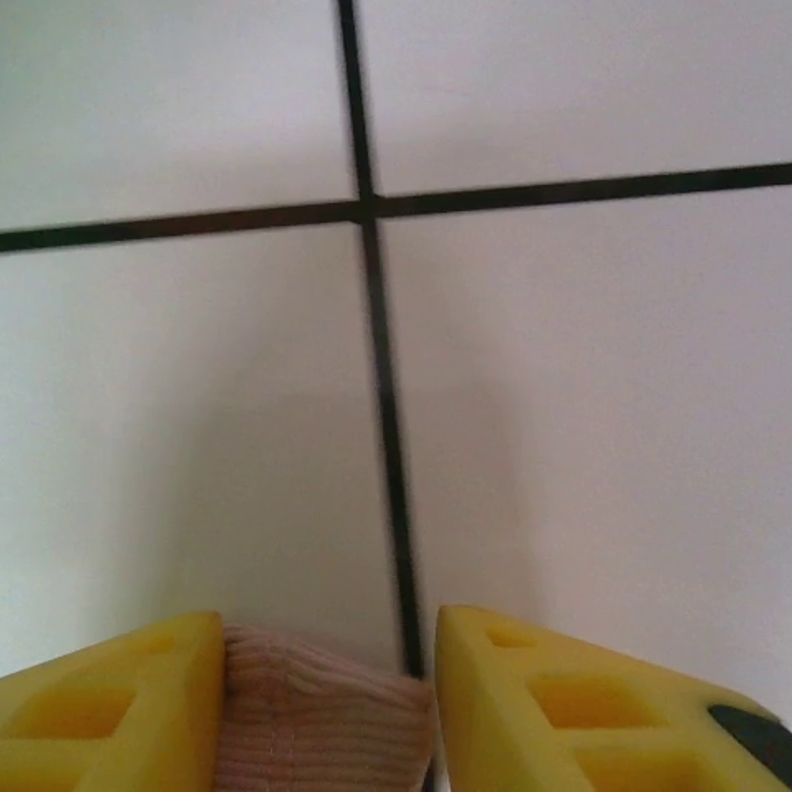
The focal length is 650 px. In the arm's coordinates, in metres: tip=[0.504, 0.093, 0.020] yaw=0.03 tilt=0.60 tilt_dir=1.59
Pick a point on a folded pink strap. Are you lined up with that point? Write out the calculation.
Folded pink strap: pixel (315, 720)
Spot straight below the gripper: (329, 643)
Gap right in the picture ~ -0.002 m
Gap up in the picture ~ -0.011 m
Picture right, in the arm's axes = (cos(yaw), sin(yaw)) = (cos(0.03), sin(0.03)) = (1.000, 0.030)
Picture up, in the arm's axes = (-sin(yaw), cos(yaw)) = (-0.030, 1.000)
Move = gap right * picture right + gap up * picture up = -0.002 * (1.000, 0.030) + (-0.011) * (-0.030, 1.000) = (-0.002, -0.011) m
Goal = tip + move = (0.504, 0.093) + (-0.002, -0.011) = (0.502, 0.082) m
Length of the move = sqrt((-0.002)**2 + (-0.011)**2) = 0.011 m
Lined up (within 0.02 m)? 0.011 < 0.02, so yes
